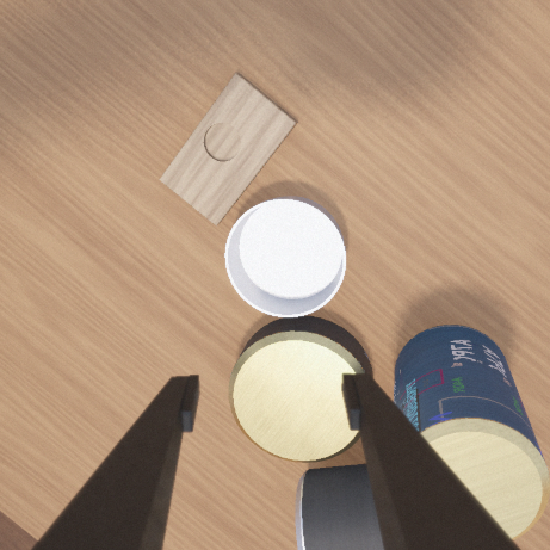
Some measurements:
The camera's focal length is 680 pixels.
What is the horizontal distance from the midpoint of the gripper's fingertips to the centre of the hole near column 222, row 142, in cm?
7.6
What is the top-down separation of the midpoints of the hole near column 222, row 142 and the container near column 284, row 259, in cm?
7.3
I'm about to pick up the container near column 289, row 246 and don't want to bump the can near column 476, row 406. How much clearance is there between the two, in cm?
5.5
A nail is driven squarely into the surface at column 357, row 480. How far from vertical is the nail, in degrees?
82
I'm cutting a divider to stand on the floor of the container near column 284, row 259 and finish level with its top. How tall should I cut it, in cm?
2.2
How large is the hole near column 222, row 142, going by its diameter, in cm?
2.2
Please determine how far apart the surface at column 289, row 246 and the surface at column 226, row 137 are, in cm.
7.2
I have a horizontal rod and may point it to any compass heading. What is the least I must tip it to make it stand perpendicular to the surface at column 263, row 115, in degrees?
90
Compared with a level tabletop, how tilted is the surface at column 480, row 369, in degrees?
90
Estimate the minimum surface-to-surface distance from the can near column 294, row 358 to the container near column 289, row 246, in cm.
0.7
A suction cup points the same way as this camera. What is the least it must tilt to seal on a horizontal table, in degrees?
19
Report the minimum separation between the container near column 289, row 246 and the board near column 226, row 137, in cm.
1.0
